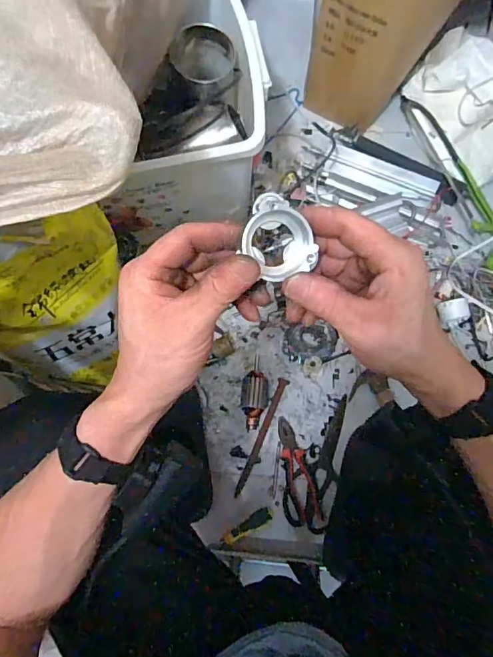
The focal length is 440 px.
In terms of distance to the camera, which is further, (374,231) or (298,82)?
(298,82)

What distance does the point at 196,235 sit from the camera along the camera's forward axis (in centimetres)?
27.6

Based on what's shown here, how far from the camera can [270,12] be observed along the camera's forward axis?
121.3 centimetres

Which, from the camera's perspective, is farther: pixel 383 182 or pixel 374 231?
pixel 383 182

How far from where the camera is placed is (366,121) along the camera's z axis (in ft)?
3.546

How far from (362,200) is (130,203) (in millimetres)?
498

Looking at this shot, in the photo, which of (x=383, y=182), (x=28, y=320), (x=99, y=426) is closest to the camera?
(x=99, y=426)

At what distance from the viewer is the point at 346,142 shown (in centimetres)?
103.2

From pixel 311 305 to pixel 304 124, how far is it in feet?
3.121

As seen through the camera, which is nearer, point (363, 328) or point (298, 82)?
point (363, 328)

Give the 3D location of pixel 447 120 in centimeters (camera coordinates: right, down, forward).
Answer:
(47.6, -49.2, 104.5)

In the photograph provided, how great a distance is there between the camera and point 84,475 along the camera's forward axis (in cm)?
30.8

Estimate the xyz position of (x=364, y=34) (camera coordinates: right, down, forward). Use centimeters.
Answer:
(22.9, -56.9, 85.3)

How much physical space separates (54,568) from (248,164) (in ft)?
2.309

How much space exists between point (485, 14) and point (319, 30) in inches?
21.43

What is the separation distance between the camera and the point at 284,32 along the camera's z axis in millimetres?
1178

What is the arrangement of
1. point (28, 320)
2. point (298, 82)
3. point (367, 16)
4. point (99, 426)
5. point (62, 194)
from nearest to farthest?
point (99, 426) < point (62, 194) < point (28, 320) < point (367, 16) < point (298, 82)

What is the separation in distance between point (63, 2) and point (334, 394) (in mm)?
746

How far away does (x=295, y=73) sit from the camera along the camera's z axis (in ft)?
3.659

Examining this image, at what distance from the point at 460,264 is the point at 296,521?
2.086 ft

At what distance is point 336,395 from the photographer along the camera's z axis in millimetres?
901

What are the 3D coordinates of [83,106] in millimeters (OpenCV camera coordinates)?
(-142, -193, 384)

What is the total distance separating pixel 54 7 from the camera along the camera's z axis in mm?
415
